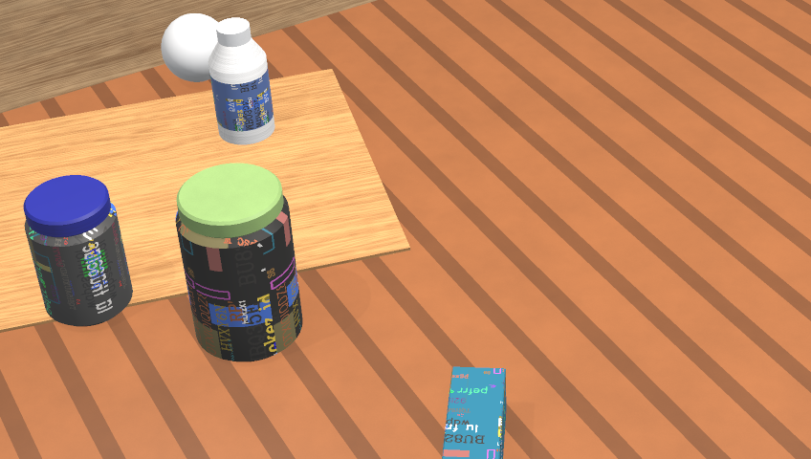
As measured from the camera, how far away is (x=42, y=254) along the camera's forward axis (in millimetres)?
1115

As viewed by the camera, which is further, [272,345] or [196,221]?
[272,345]

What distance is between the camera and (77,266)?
43.96 inches

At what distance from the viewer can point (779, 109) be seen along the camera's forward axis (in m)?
1.36

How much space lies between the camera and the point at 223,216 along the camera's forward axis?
3.426 feet

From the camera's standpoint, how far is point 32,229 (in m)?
1.11

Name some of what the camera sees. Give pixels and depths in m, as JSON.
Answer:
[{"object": "ball", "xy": [189, 46], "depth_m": 1.403}]

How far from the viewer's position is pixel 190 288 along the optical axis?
1.09 m

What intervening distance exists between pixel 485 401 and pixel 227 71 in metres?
0.45

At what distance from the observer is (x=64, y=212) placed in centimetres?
110.4

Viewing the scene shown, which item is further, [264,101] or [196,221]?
[264,101]

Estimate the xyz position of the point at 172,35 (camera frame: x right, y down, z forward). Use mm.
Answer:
(-223, -186, 1409)

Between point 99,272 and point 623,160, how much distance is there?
47.5cm

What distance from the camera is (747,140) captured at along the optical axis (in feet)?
4.35

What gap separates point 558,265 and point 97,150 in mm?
453

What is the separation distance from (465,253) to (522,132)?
18.7 centimetres

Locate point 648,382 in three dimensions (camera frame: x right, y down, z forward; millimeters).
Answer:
(179, 112, 1082)

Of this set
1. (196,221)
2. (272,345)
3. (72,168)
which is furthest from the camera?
(72,168)
